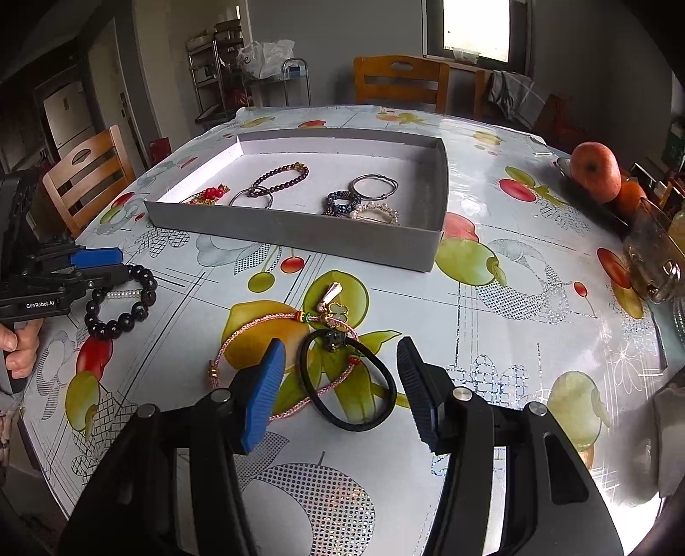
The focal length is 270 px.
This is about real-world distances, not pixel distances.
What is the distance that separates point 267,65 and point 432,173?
115.2cm

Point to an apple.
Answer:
[595, 177]

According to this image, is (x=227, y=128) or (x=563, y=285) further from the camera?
(x=227, y=128)

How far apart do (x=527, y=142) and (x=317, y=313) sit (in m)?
0.572

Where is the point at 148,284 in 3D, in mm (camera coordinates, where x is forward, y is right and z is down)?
(175, -159, 5)

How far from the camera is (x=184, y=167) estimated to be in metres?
0.374

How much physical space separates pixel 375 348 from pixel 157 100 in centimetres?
259.6

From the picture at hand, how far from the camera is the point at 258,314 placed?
163mm

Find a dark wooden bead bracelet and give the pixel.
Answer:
(139, 311)

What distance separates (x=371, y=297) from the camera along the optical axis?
16.9 cm

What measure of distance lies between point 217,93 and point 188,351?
279.4 centimetres

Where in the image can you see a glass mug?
(655, 265)

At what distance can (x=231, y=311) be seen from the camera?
166mm

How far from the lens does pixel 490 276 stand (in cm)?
17.5

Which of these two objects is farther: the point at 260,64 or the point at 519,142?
the point at 260,64

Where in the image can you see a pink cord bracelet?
(255,327)

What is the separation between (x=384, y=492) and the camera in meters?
0.091

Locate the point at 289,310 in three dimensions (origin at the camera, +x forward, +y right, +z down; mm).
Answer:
(165, -33, 20)

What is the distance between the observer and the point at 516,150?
14.48 inches

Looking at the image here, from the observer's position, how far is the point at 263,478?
96mm

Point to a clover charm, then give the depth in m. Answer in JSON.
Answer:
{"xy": [337, 316], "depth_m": 0.155}

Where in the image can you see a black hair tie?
(386, 376)

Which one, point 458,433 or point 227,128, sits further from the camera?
point 227,128
